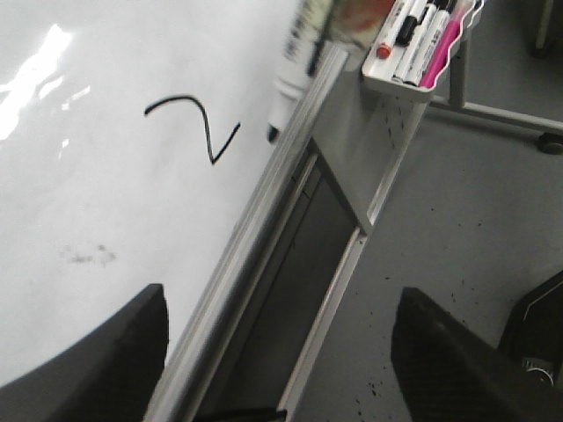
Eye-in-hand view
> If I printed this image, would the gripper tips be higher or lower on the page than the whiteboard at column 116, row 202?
lower
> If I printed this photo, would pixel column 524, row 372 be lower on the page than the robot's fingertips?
yes
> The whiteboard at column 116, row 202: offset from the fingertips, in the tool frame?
0.100m to the left, 0.028m down, 0.154m forward
